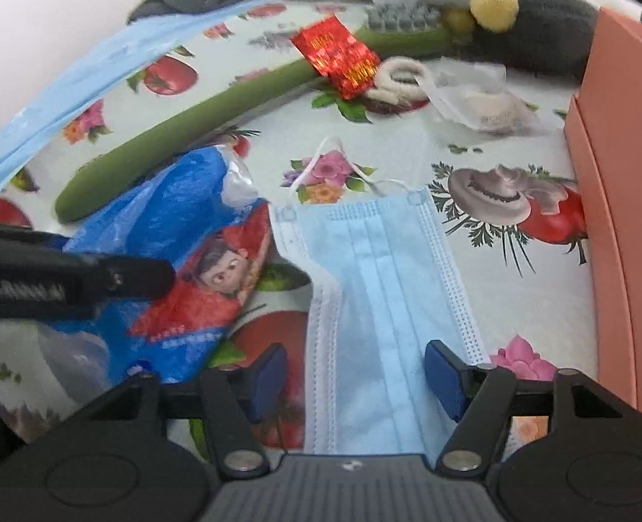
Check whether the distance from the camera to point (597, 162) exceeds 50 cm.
no

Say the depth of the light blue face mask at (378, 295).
approximately 18.1 cm

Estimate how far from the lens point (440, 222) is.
approximately 21.3 cm

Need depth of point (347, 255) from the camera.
approximately 19.5 cm

